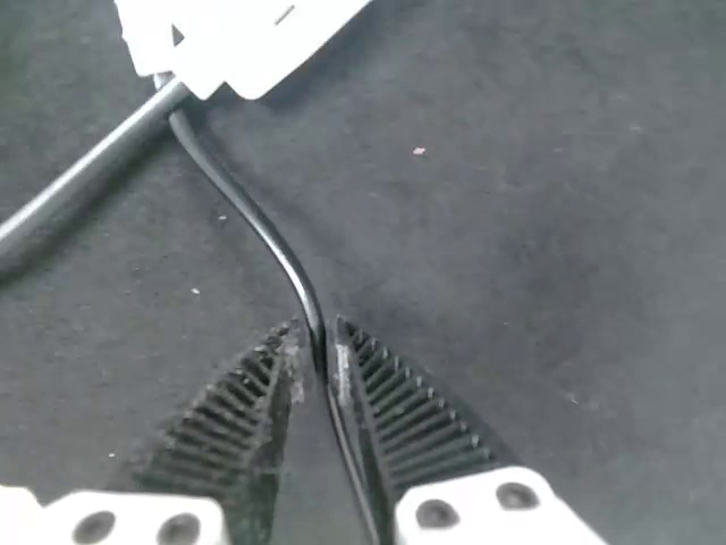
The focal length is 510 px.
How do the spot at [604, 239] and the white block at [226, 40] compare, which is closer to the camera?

white block at [226, 40]

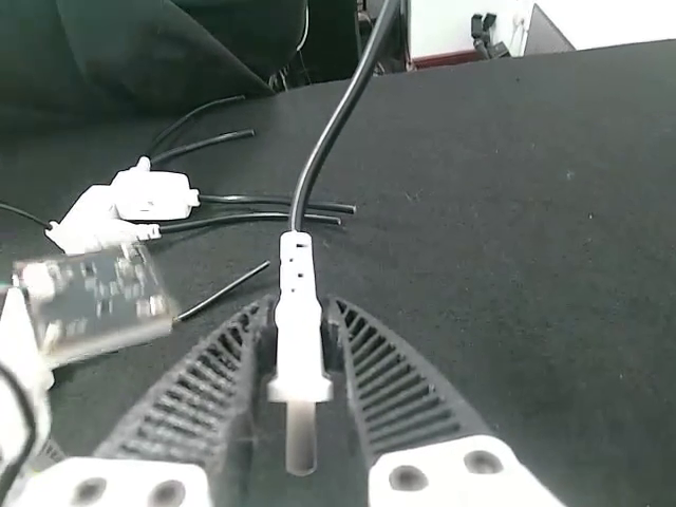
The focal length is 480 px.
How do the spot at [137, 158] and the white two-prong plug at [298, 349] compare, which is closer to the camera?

white two-prong plug at [298, 349]

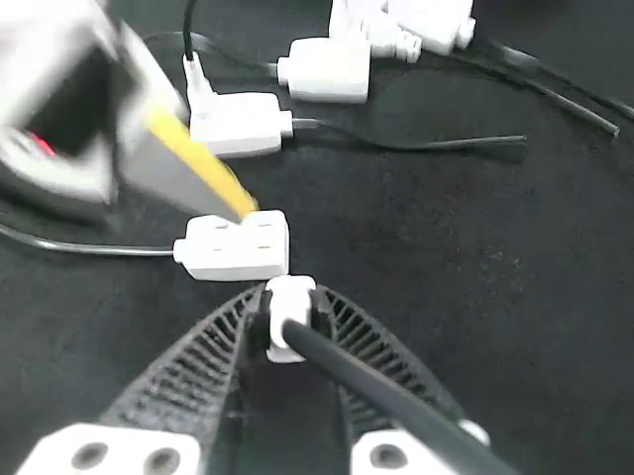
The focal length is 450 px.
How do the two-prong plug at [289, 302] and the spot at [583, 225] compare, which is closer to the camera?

two-prong plug at [289, 302]

